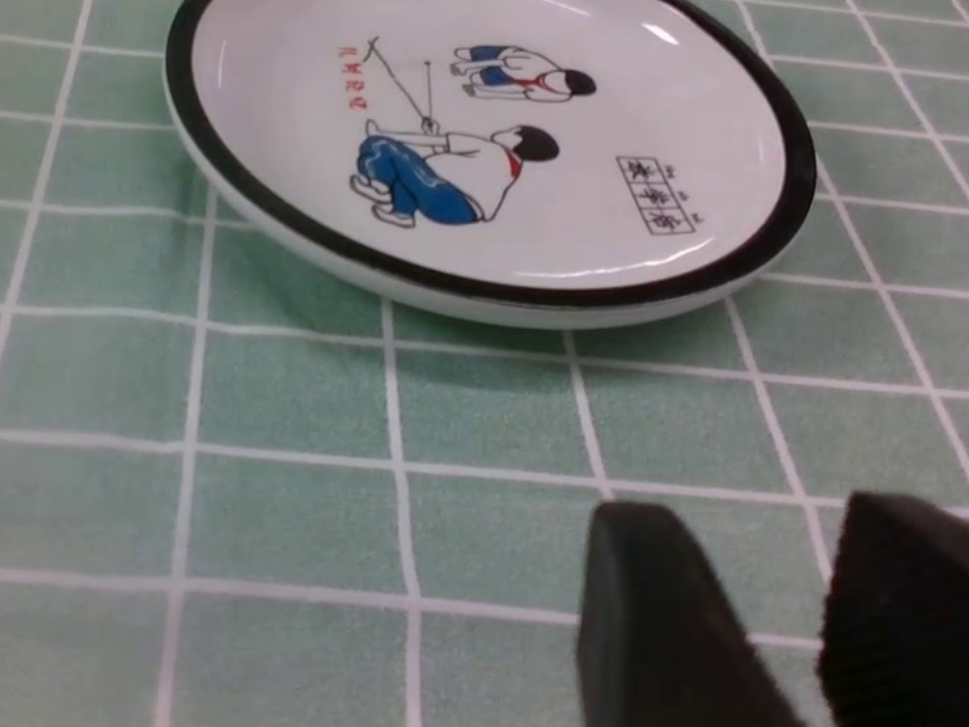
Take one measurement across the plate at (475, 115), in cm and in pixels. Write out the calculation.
Actual span ≈ 18.8 cm
Edges: (167, 51), (811, 201)
Span in pixels = √((811 - 167)² + (201 - 51)²) = 661 px
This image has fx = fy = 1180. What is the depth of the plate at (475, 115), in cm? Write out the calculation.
Depth = focal length · actual span / span in pixels = 1180 · 18.8 / 661 = 33.6 cm
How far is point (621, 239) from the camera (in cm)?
33.8
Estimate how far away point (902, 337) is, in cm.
33.3
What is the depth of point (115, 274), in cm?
30.8
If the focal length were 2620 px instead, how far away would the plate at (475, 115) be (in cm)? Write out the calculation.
Depth = focal length · actual span / span in pixels = 2620 · 18.8 / 661 = 74.5 cm
